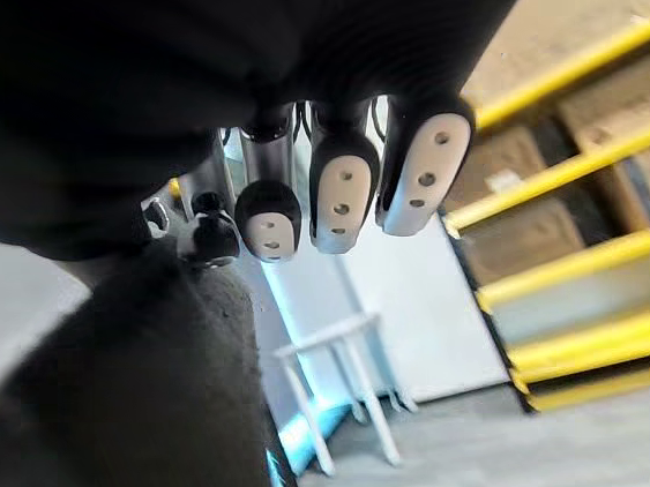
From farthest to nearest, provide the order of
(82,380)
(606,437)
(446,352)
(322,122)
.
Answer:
1. (446,352)
2. (606,437)
3. (322,122)
4. (82,380)

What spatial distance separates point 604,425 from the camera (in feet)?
4.39

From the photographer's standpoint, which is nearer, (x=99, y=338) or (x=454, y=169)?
(x=99, y=338)

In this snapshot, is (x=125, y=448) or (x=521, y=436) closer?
(x=125, y=448)

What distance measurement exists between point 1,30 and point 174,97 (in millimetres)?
18

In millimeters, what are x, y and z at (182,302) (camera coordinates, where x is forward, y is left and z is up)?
(86, 36, -15)

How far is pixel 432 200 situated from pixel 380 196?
0.01 metres

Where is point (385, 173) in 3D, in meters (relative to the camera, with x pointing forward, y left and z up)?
(0.095, -0.016, 0.018)

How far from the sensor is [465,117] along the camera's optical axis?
0.235ft

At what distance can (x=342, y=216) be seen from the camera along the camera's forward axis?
0.10 meters

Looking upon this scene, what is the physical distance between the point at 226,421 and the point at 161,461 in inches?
0.68

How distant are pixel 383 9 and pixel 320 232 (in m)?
0.07

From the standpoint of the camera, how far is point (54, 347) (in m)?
0.06

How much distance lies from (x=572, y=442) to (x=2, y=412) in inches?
68.36

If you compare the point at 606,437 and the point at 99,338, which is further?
the point at 606,437

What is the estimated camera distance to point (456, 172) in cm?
8.9

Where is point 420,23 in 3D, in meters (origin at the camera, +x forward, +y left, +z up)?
(0.052, -0.013, 0.031)

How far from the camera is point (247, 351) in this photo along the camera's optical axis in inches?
3.77

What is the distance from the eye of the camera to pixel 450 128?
73 mm

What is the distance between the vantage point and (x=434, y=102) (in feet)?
0.22

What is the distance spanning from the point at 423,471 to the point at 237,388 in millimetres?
1752

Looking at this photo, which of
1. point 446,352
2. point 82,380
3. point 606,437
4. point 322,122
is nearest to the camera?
point 82,380

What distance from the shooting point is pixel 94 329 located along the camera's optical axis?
0.212 feet
